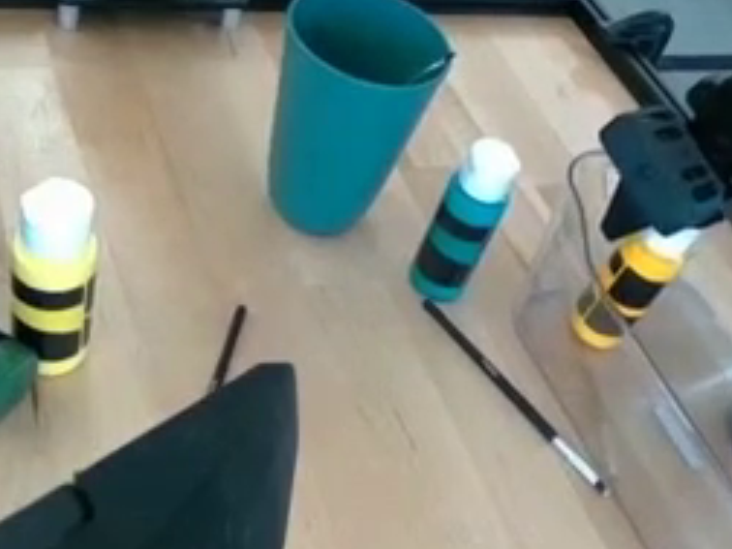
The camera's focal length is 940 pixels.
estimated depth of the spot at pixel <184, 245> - 20.3 inches
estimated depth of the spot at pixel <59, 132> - 21.5 inches
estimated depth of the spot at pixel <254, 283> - 20.1 inches
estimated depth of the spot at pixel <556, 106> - 27.7 inches
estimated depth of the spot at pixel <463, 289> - 21.1 inches
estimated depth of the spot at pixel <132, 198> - 20.7 inches
